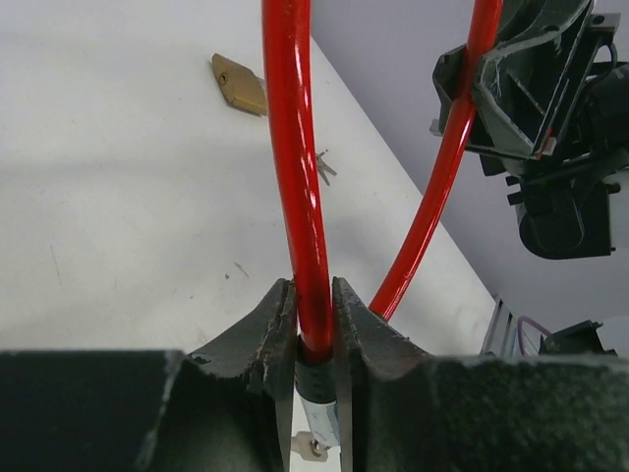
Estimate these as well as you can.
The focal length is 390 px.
Input: If I drew a straight line from the surface at (464, 363) to the surface at (229, 304), how long would it be?
Output: 0.247 m
Input: Camera-to-surface at (159, 81) range?
Output: 0.343 m
Input: Figure out the depth difference between the surface at (546, 245) and the closer surface at (229, 304)
Output: 0.041 m
Input: please estimate depth for the surface at (77, 44)
Output: 0.296 m
